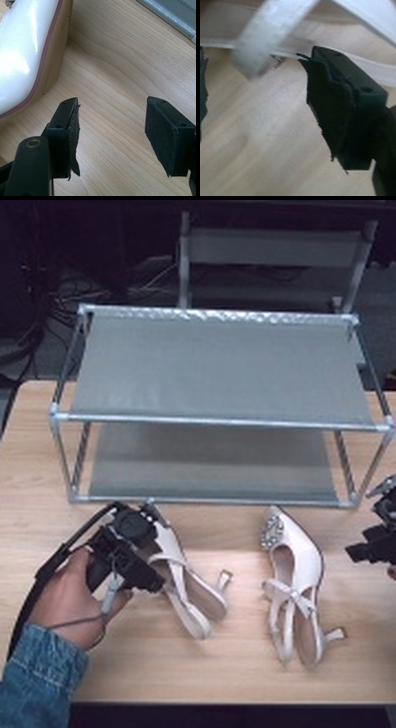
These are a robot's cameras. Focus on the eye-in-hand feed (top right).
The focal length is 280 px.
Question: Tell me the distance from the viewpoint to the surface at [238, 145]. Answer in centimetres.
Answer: 15.1 centimetres

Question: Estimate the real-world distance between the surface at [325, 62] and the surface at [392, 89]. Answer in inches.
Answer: 3.6 inches

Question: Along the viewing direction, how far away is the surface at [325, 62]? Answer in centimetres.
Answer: 10.2 centimetres

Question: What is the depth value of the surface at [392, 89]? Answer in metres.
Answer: 0.180 metres

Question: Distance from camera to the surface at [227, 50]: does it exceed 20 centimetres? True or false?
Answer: false

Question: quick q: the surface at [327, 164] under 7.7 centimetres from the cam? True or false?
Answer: false

